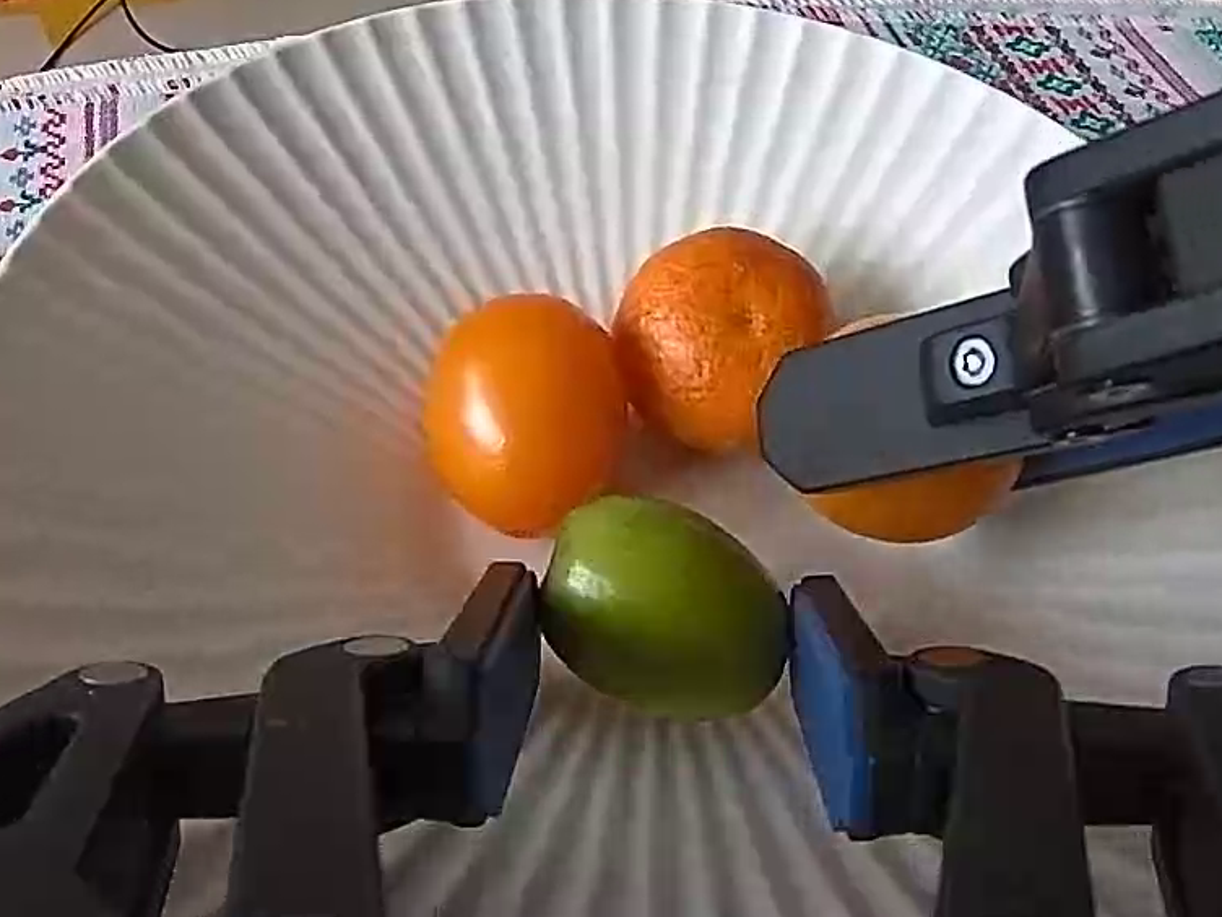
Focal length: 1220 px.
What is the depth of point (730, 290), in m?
0.188
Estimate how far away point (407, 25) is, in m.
0.226
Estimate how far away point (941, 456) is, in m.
0.121
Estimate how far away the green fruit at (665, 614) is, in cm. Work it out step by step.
Physical span ≈ 2.5 cm
Endpoints: (635, 706), (698, 516)
Span in pixels = sqrt((698 - 635)^2 + (706 - 516)^2) = 200 px
Depth = focal length * physical span / span in pixels = 1220 * 2.5 / 200 = 15.2 cm
